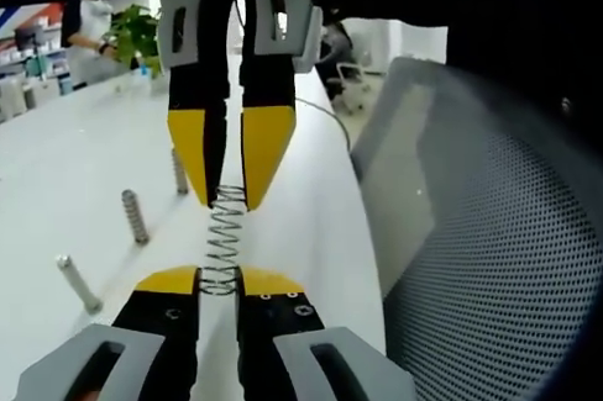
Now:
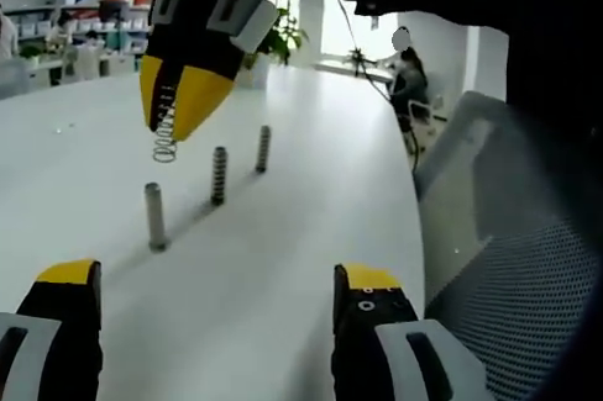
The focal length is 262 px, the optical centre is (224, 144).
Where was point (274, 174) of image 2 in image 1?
hidden
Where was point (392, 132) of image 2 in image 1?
[322, 106]
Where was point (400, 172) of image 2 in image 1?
[337, 150]
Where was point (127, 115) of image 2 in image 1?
[50, 152]
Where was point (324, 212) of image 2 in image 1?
[258, 222]
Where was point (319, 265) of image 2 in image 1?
hidden
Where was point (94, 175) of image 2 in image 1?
[25, 233]
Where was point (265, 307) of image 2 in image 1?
[212, 346]
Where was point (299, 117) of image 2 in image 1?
hidden
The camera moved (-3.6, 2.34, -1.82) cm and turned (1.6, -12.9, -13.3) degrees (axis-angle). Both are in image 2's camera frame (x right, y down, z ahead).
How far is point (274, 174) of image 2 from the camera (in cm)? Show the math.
In image 1: hidden, so can't triangulate
Depth by eye ~ 32.6 cm
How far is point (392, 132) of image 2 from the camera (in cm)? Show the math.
In image 1: (322, 106)
Lens distortion: too large to triangulate
Depth by eye ~ 53.1 cm
